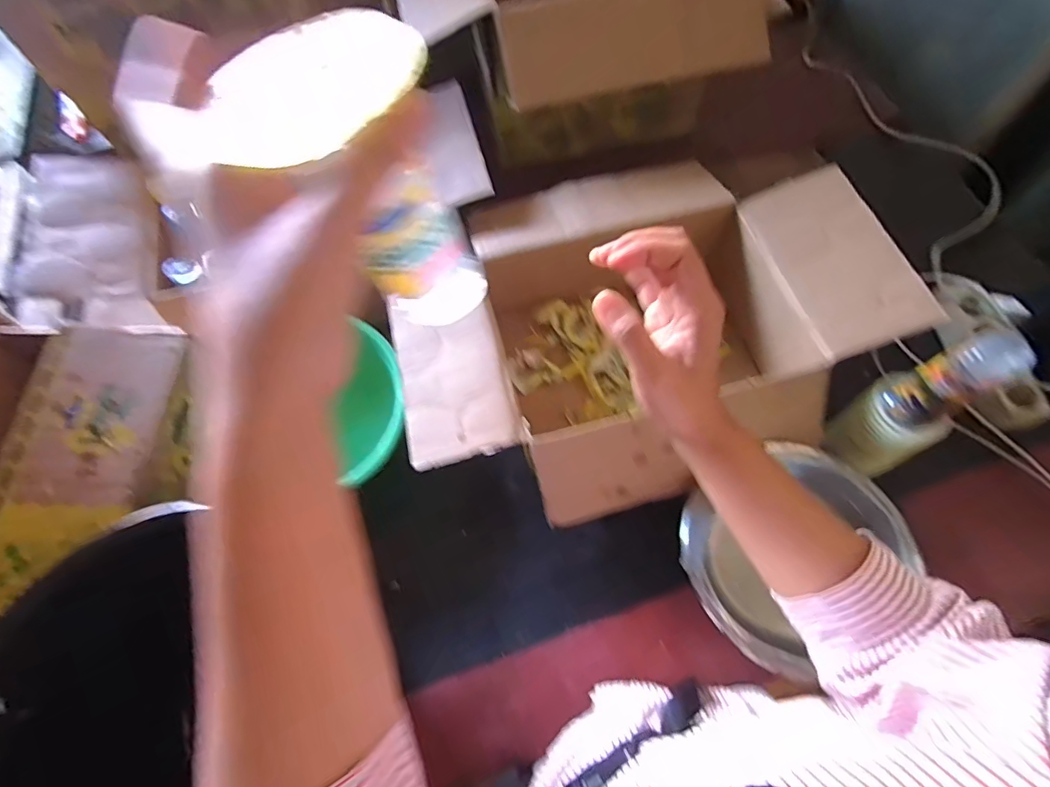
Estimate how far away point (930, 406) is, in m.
0.466
